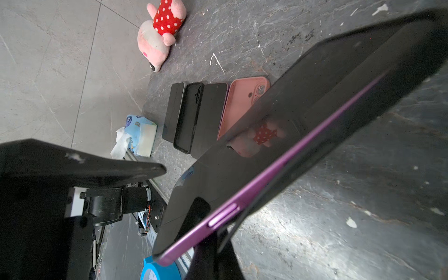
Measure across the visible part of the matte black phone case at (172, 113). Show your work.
Actual span ≈ 14.5 cm
Edges: (167, 140), (179, 83)
Span in pixels = √((179 − 167)² + (140 − 83)²) = 58 px
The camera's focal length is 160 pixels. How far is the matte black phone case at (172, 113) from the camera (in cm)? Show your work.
Depth = focal length × actual span / span in pixels = 160 × 14.5 / 58 = 40.0 cm
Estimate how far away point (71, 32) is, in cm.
49.6
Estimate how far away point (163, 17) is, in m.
0.422
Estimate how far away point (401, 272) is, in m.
0.128
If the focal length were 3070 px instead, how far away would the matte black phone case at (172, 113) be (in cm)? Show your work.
Depth = focal length × actual span / span in pixels = 3070 × 14.5 / 58 = 767.5 cm
